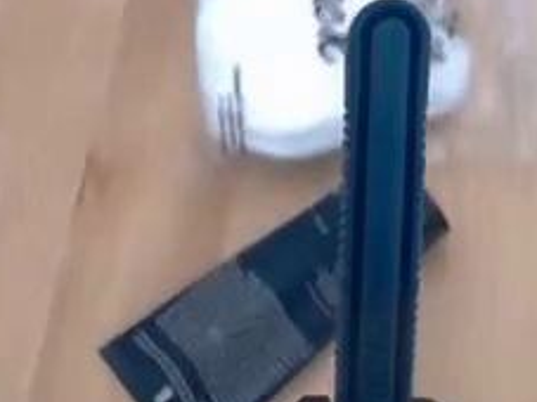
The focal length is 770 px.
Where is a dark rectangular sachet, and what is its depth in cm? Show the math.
Location: (266, 325)
Edges: (213, 268), (292, 378)
Size in pixels = √((292 − 213)² + (378 − 268)²) = 135 px
True size ≈ 3.8 cm
Distance from the camera = focal length × true size ÷ size in pixels = 770 × 3.8 ÷ 135 = 21.7 cm
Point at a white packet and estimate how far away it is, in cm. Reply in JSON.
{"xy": [318, 15], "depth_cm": 21.6}
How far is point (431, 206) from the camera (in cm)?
21.3
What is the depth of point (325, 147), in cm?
22.0
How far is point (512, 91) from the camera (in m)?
0.228
